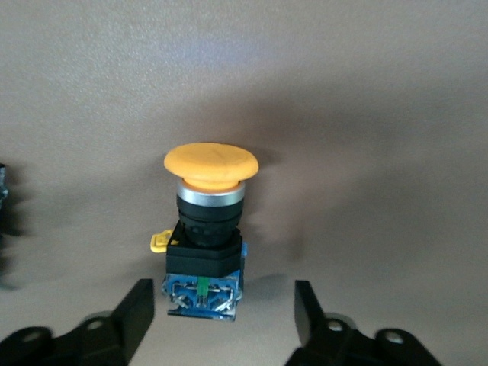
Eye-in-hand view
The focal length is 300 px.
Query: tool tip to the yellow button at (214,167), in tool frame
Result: 0.1 inches left, 2.8 inches up, 1.6 inches back
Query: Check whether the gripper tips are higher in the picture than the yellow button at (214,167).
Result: no
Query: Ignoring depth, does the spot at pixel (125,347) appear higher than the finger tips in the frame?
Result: no
